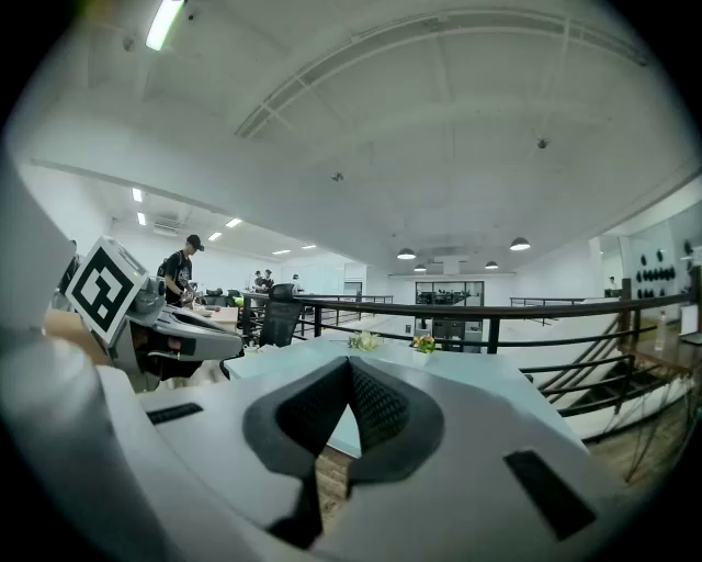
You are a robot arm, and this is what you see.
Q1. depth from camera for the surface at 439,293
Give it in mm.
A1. 6364 millimetres.

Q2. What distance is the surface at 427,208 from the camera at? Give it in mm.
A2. 3853 millimetres.

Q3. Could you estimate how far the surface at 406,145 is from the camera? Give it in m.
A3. 2.302 metres.

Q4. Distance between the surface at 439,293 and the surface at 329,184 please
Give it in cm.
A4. 574.0 centimetres.

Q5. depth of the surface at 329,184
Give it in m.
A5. 3.304 metres.

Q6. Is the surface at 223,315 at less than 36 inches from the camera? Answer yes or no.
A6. No.

